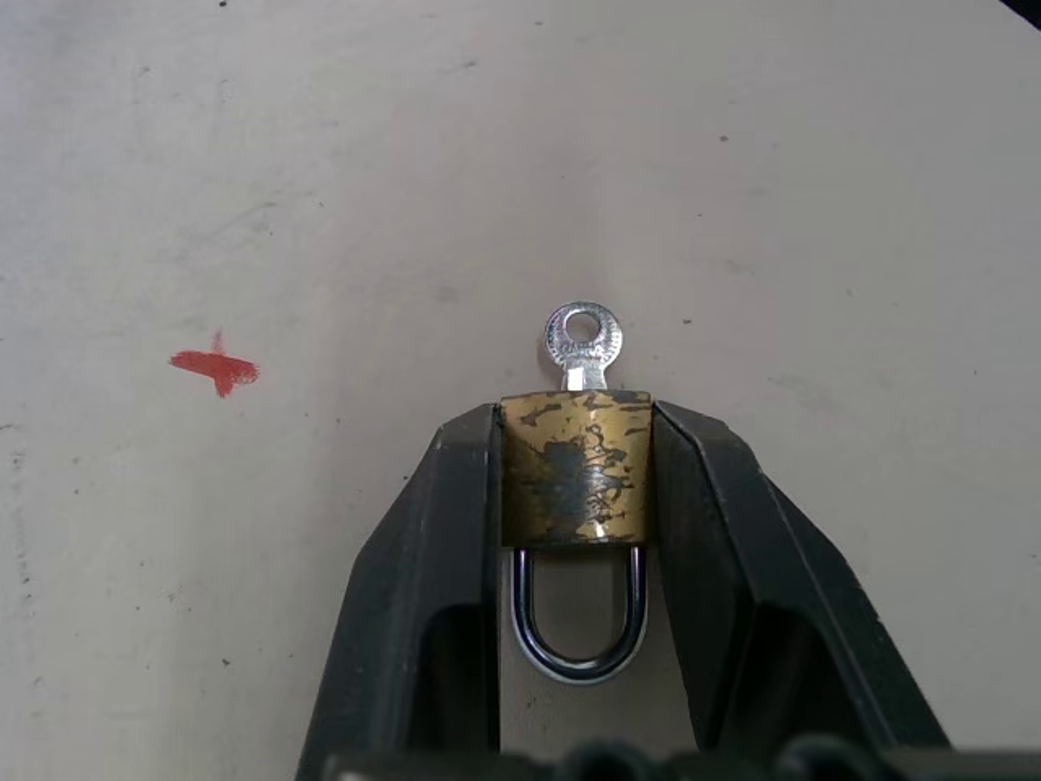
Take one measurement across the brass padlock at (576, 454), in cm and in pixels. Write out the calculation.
Actual span ≈ 5.8 cm
Opposite edges: (576, 303), (576, 682)
Span in the image = 682 - 303 = 379 px
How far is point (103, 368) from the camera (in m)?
0.113
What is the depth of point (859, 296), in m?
0.110
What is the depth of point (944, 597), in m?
0.092
